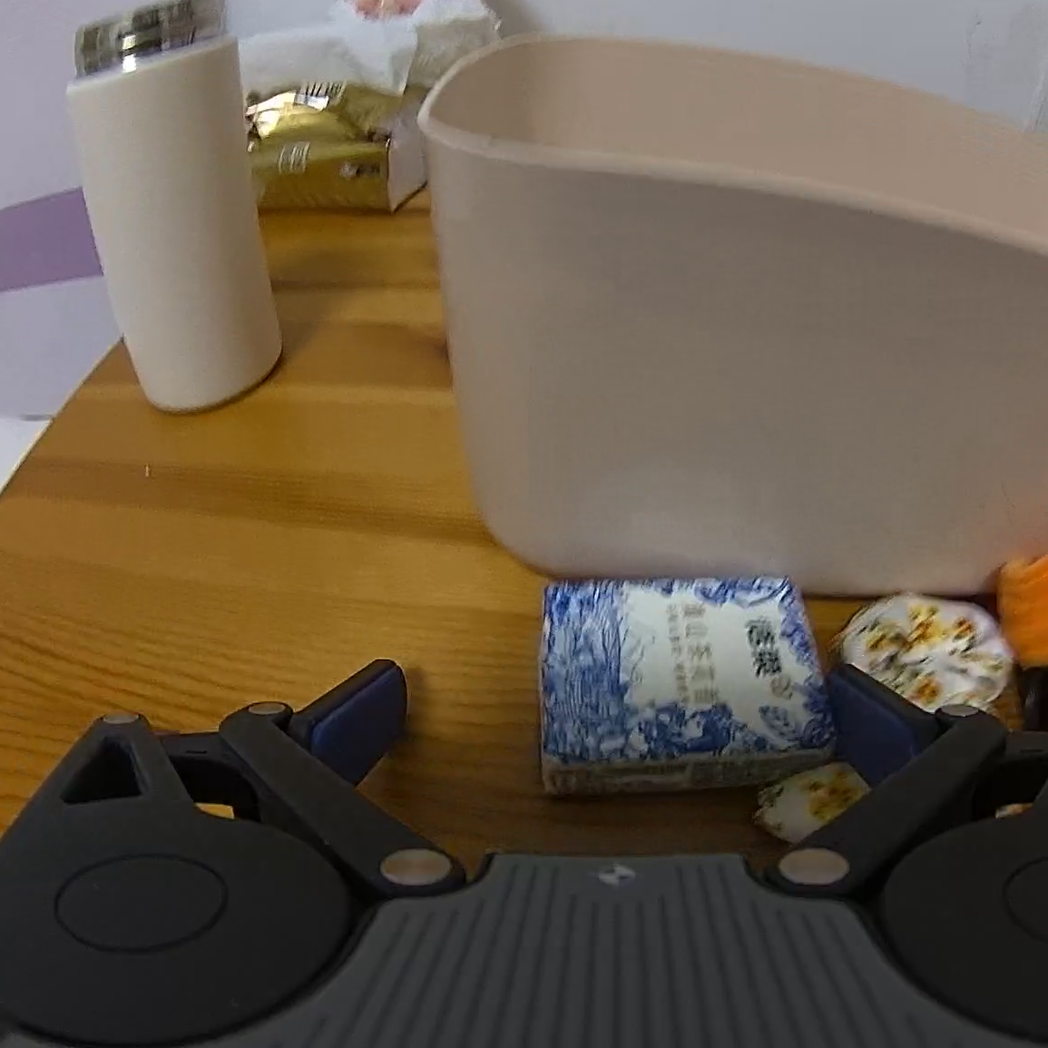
Q1. If this image were projected onto a thin screen and watched from in front of the screen, would the floral scrunchie appear to the left or right of the blue-and-white tissue pack?
A1. Right

Q2. Asked which side of the white thermos the floral scrunchie is on, which answer would be the truth, right or left?
A2. Right

Q3. In a horizontally flipped, selfie-style version of this photo, is the white thermos on the left or right?
A3. Right

Q4. Swinging the camera right or left would put the large beige bin at <796, 352> closer to the centre of view. Which is it?
A4. Right

